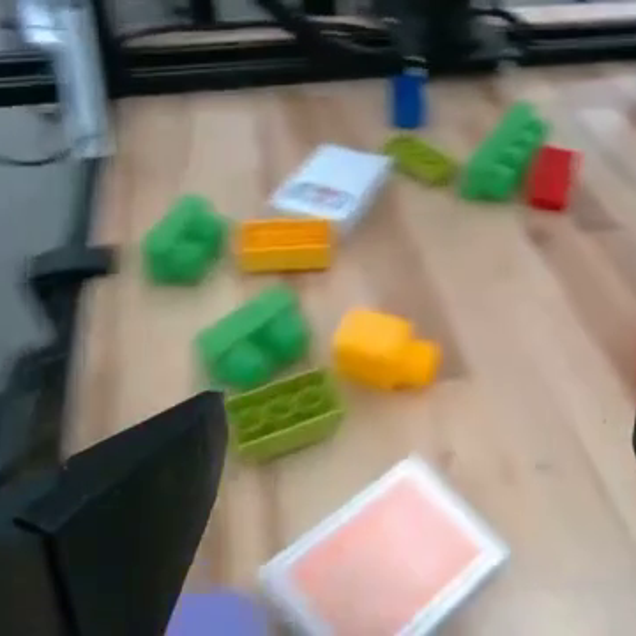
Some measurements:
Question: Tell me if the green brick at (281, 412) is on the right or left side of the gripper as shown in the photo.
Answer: Left.

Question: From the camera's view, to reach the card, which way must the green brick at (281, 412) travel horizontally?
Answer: Right.

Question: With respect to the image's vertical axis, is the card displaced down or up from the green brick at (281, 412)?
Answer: Down.

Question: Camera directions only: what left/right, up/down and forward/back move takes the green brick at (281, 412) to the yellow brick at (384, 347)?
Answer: Right: 2.2 inches, up: 1.4 inches, forward: 0.6 inches.

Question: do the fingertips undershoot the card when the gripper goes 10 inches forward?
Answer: No.

